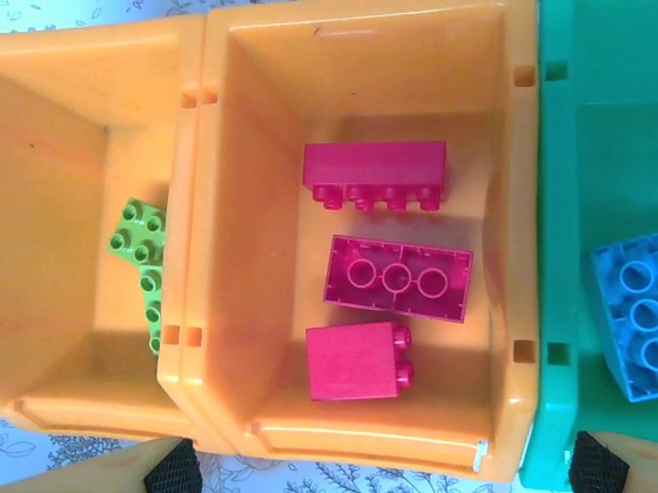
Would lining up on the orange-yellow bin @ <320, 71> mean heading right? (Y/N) N
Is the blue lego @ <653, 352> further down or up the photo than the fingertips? up
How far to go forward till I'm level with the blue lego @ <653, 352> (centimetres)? 8.3
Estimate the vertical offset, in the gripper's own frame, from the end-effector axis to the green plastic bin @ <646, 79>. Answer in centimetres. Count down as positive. -6.8
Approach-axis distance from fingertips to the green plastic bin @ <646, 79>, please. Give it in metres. 0.138
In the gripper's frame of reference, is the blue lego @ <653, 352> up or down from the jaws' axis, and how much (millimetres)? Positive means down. +31
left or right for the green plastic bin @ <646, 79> right
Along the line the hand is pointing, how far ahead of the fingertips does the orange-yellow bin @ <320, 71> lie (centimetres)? 14.3
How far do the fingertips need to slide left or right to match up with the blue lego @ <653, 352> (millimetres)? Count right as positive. +109
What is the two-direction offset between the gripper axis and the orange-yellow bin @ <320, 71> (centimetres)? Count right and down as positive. [-2.5, -7.1]
